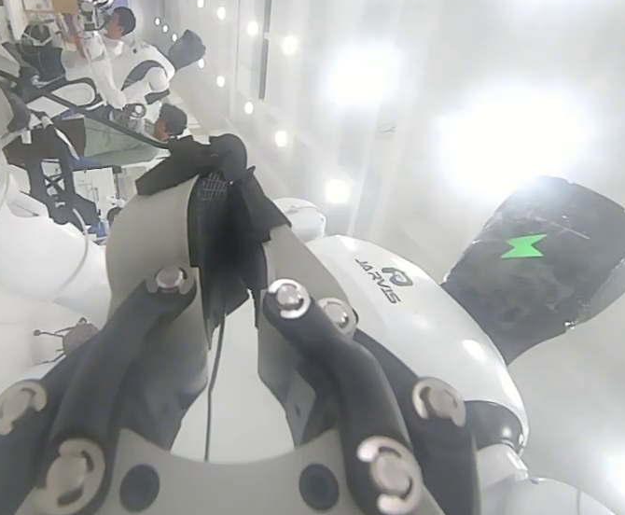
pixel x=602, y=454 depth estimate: 288 centimeters
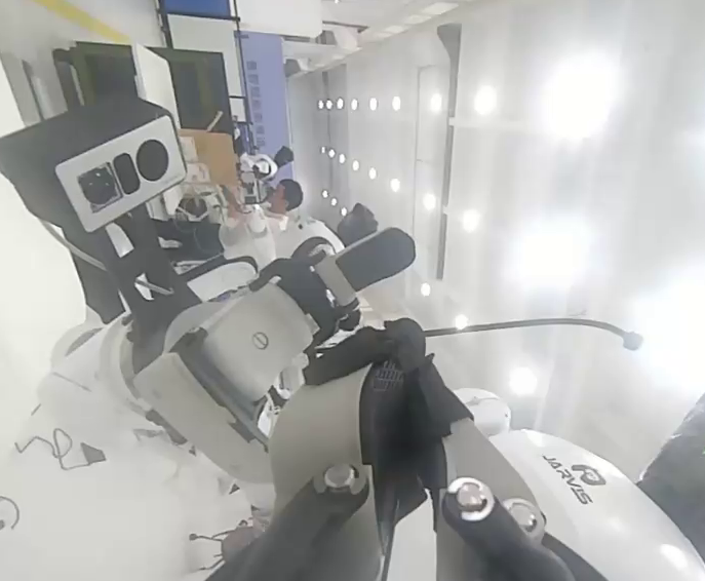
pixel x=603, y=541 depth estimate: 34 centimeters
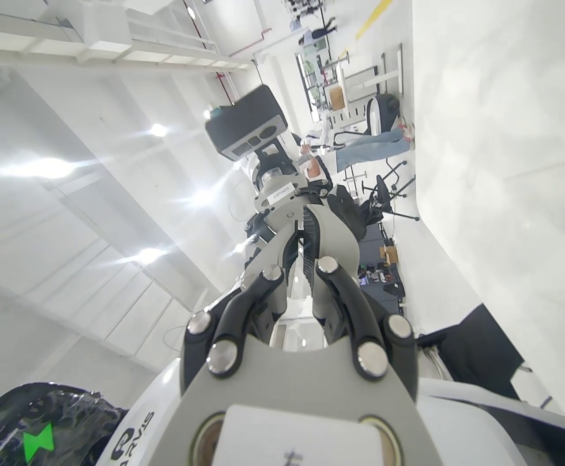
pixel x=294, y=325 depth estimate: 524 centimeters
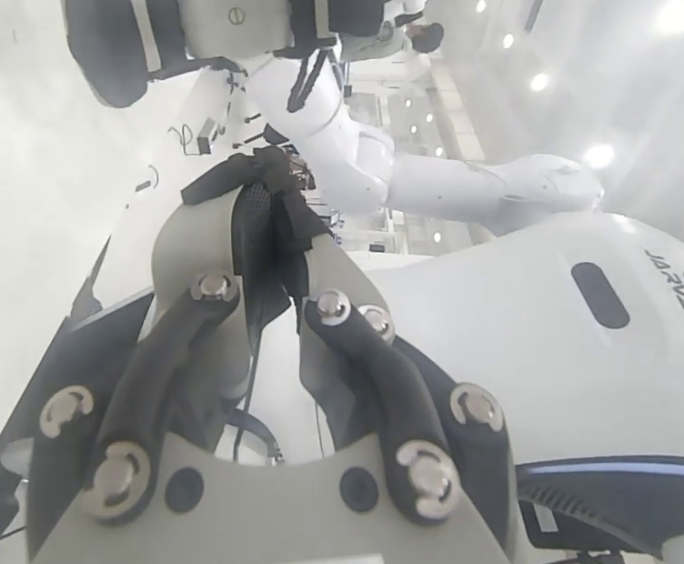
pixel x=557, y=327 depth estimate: 42 centimeters
